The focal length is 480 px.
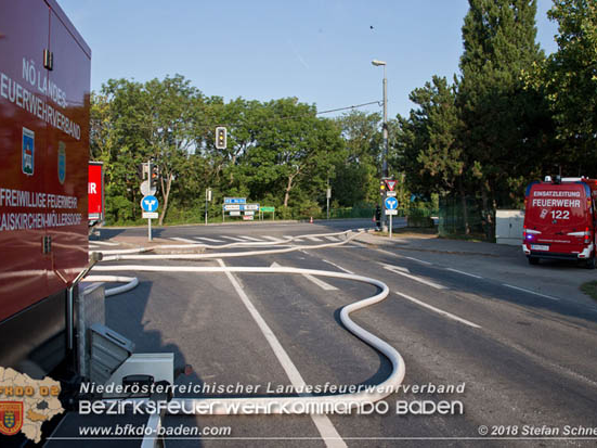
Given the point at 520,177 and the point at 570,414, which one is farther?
the point at 520,177

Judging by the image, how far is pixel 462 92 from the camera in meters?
27.1

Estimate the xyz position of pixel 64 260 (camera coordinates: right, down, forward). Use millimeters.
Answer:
(-1751, 275, 3628)

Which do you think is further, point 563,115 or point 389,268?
point 563,115

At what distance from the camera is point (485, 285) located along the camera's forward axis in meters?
11.8

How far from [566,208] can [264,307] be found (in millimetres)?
11356

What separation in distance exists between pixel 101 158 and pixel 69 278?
4398 cm

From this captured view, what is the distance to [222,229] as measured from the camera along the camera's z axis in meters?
36.4

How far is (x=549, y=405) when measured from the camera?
4453mm

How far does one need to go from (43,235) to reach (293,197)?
58085 millimetres

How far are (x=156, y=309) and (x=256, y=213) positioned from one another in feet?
150

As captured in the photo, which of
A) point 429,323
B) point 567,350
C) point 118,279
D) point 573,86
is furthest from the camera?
point 573,86

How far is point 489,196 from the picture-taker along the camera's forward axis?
27613 mm

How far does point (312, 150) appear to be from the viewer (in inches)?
2331

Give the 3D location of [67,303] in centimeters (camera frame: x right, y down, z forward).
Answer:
(-174, 60, 365)

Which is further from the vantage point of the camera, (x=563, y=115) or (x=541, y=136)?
(x=541, y=136)

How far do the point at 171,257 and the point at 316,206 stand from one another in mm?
45084

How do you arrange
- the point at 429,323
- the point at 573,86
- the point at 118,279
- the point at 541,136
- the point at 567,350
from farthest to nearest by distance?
the point at 541,136, the point at 573,86, the point at 118,279, the point at 429,323, the point at 567,350

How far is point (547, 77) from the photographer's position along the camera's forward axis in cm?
1829

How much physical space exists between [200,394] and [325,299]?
5.16m

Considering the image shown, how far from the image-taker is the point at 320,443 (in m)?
3.70

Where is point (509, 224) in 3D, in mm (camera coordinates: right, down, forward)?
(10021, -1, 22629)

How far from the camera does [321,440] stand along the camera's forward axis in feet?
12.2
